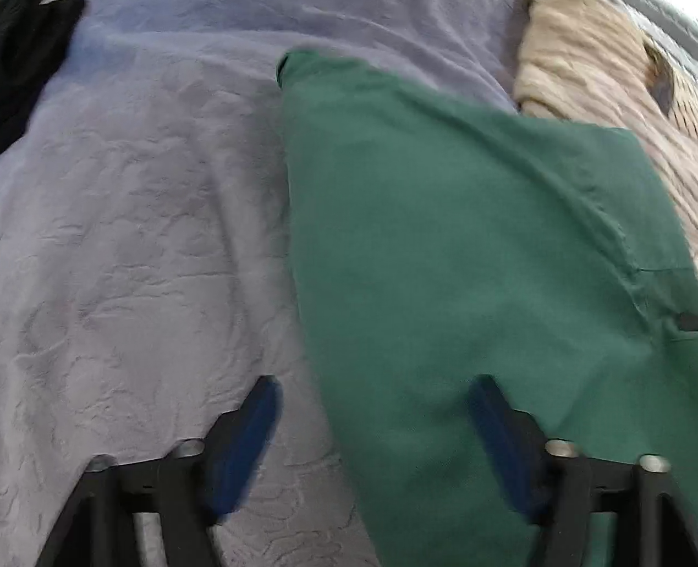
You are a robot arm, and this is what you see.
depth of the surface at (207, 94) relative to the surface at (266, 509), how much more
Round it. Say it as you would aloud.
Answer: five inches
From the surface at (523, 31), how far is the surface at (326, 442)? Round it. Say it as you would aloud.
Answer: twenty-five inches
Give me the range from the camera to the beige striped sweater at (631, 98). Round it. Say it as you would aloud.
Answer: twelve inches
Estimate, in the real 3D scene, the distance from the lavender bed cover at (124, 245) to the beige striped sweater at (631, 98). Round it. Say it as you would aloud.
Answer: twenty-three inches
